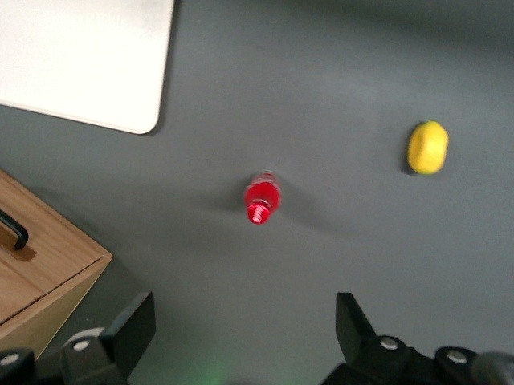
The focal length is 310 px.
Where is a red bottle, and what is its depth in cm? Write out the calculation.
Position in the image: (262, 198)
Edge pixels: (244, 198), (280, 198)
Apparent size = 280 - 244 = 36 px
Real size ≈ 5.2 cm
Distance = focal length × real size / apparent size = 310 × 5.2 / 36 = 44.8 cm
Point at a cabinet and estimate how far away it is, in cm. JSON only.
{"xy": [40, 265], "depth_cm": 47.7}
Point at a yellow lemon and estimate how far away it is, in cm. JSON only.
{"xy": [426, 148], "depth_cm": 47.9}
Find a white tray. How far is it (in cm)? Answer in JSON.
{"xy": [79, 55], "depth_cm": 53.3}
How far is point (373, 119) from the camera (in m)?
0.523
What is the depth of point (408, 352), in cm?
9.1
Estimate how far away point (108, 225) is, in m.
0.599
